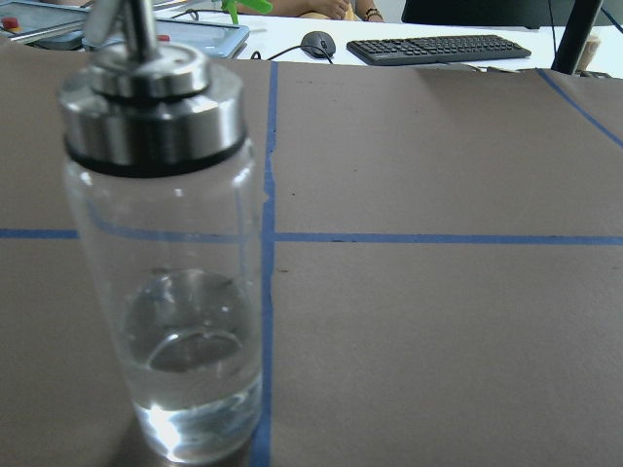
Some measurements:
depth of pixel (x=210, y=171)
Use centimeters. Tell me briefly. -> Pixel (x=210, y=171) has a depth from the camera of 13.2 cm.
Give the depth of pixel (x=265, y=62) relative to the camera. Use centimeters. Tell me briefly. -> The range from the camera to pixel (x=265, y=62) is 64.1 cm.
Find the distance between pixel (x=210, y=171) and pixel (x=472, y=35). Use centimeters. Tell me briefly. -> Pixel (x=210, y=171) and pixel (x=472, y=35) are 121.1 cm apart.
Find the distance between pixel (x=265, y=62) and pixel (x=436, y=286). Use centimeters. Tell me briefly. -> The 3D distance between pixel (x=265, y=62) and pixel (x=436, y=286) comes to 45.9 cm.
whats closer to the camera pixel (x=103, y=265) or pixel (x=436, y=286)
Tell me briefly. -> Looking at pixel (x=103, y=265) and pixel (x=436, y=286), the camera sits closer to pixel (x=103, y=265).
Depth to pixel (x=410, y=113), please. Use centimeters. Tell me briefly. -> Along the camera's viewing axis, pixel (x=410, y=113) is 54.0 cm out.
